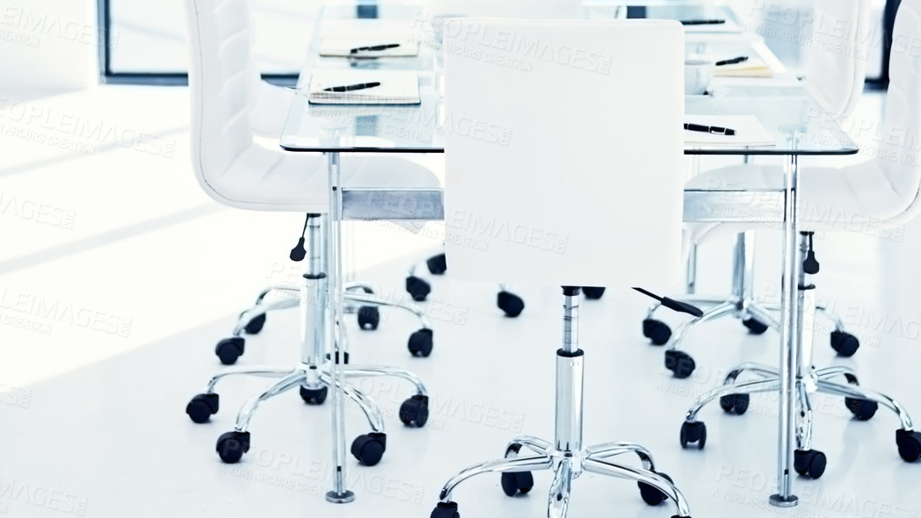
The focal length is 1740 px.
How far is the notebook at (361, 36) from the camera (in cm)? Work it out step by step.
Edge pixels: (317, 39), (418, 39)
Physical size parallel to the image plane ≈ 27.9 cm
Size in pixels = 418 − 317 = 101 px
Distance = focal length × physical size / size in pixels = 1740 × 27.9 / 101 = 480.7 cm
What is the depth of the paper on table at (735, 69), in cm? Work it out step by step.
Edge pixels: (688, 65), (771, 66)
Physical size parallel to the image plane ≈ 20.8 cm
Size in pixels = √((771 − 688)² + (66 − 65)²) = 83 px
Distance = focal length × physical size / size in pixels = 1740 × 20.8 / 83 = 436.0 cm
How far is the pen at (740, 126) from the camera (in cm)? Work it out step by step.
Edge pixels: (682, 136), (775, 138)
Physical size parallel to the image plane ≈ 19.0 cm
Size in pixels = √((775 − 682)² + (138 − 136)²) = 93 px
Distance = focal length × physical size / size in pixels = 1740 × 19.0 / 93 = 355.5 cm
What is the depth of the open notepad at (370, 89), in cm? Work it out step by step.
Edge pixels: (308, 87), (420, 87)
Physical size parallel to the image plane ≈ 26.1 cm
Size in pixels = 420 − 308 = 112 px
Distance = focal length × physical size / size in pixels = 1740 × 26.1 / 112 = 405.5 cm
